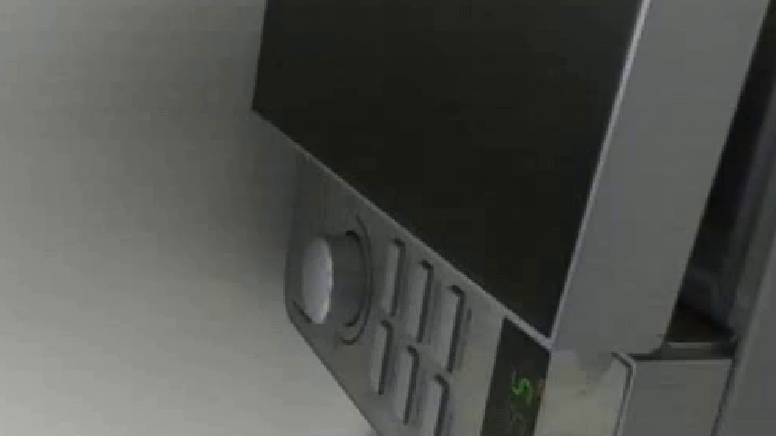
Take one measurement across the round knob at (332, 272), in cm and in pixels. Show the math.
True span ≈ 3.0 cm
Edge pixels: (332, 235), (332, 325)
Apparent span = 325 - 235 = 90 px
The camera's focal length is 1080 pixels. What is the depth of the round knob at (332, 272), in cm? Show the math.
Distance = focal length × true span / apparent span = 1080 × 3.0 / 90 = 36.0 cm
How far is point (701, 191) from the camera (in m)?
0.21
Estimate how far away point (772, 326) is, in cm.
22.8
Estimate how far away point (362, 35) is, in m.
0.32
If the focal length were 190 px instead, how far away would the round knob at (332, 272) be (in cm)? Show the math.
Distance = focal length × true span / apparent span = 190 × 3.0 / 90 = 6.3 cm
